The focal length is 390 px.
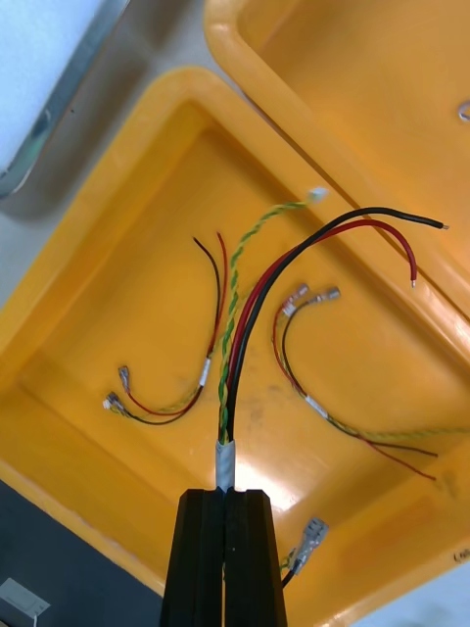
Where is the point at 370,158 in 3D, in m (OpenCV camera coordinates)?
(0.090, -0.097, 0.241)

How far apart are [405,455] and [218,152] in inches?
10.67

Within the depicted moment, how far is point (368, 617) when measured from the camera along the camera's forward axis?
379 mm

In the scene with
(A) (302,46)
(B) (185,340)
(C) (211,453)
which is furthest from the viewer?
(C) (211,453)

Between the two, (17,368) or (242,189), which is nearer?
(242,189)

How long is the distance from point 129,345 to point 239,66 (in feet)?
0.683

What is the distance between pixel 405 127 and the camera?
233mm

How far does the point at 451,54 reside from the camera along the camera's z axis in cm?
21.7

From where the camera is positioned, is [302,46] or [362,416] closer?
[302,46]

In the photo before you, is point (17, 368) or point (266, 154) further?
point (17, 368)

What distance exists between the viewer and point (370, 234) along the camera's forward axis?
0.640ft

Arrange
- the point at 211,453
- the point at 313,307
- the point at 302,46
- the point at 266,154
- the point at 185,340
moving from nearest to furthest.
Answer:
the point at 266,154 < the point at 302,46 < the point at 313,307 < the point at 185,340 < the point at 211,453

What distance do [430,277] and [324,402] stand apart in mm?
138

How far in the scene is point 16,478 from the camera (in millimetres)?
282

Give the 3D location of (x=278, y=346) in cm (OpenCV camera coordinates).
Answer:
(3.9, 2.5, 29.0)

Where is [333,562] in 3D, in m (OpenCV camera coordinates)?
(0.091, 0.213, 0.326)

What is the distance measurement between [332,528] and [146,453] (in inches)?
7.09

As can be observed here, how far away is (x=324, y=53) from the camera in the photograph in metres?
0.226

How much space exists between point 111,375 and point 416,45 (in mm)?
306

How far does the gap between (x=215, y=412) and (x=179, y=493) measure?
0.097 m

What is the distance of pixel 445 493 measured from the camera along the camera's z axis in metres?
0.286

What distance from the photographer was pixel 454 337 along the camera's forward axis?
0.207 metres

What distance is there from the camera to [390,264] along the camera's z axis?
0.652 feet
